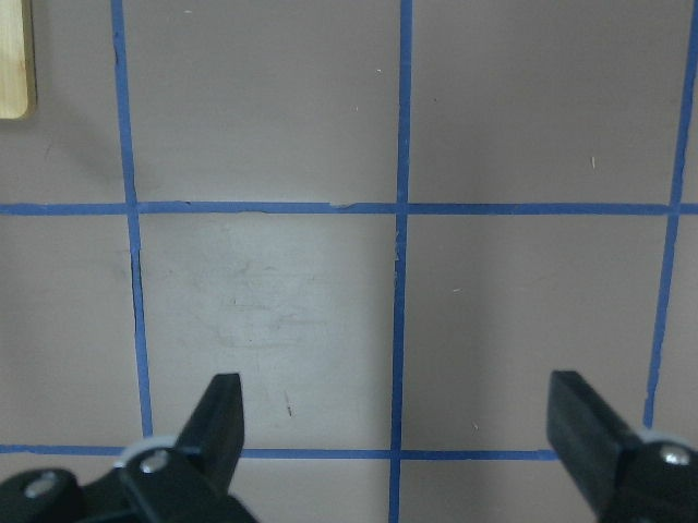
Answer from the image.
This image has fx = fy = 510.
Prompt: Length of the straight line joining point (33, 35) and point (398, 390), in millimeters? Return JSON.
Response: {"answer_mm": 447}

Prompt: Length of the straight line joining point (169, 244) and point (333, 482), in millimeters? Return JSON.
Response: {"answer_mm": 278}

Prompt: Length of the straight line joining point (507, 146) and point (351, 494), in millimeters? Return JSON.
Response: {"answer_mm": 362}

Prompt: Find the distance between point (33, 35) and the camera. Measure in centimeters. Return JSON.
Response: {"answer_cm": 42.9}

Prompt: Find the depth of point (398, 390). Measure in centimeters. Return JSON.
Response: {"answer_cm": 48.4}

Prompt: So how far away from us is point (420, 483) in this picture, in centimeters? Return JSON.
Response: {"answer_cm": 50.1}

